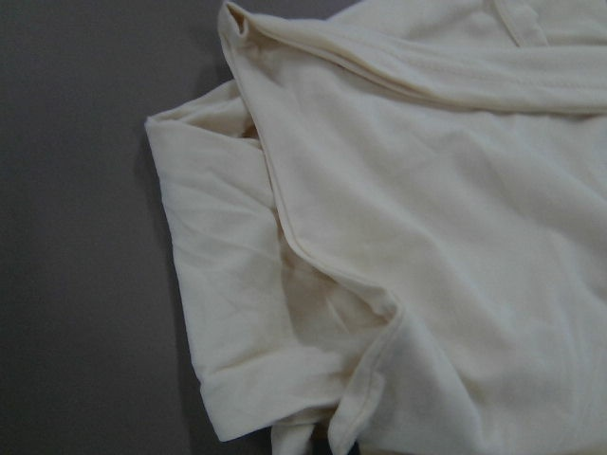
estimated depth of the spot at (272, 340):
0.19 m
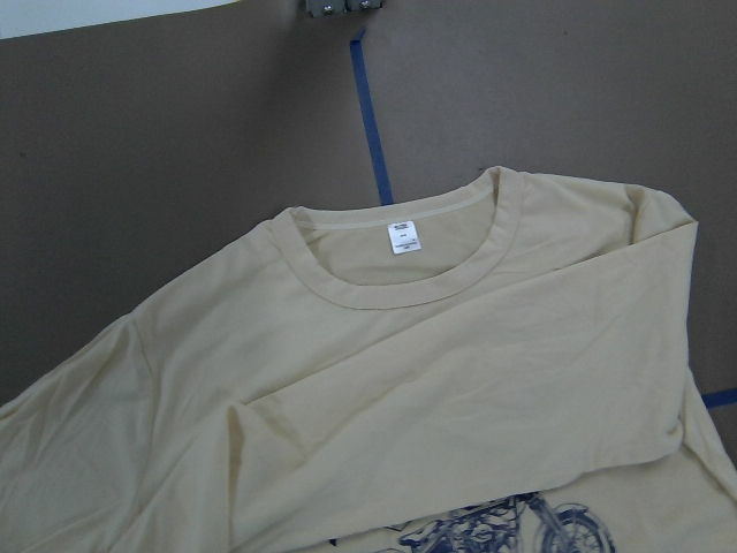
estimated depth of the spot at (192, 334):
0.38 m
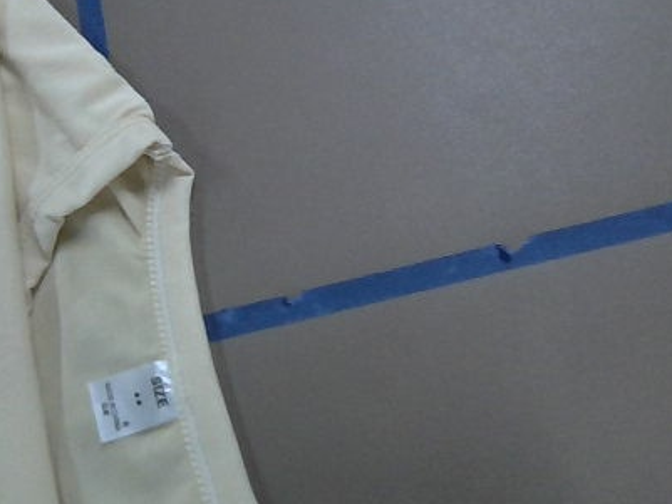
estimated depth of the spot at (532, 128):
0.28 m
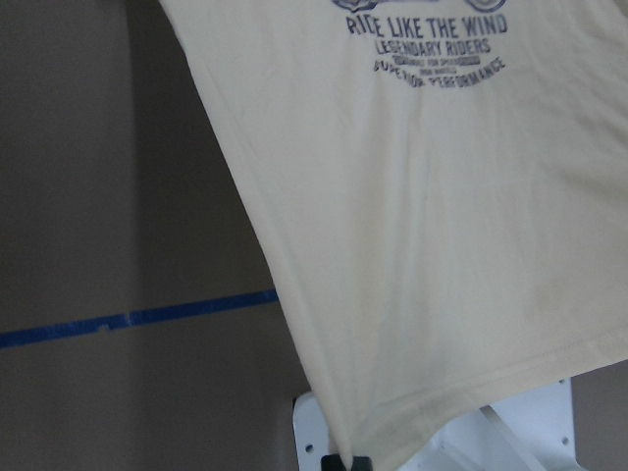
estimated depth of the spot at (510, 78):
0.36 m
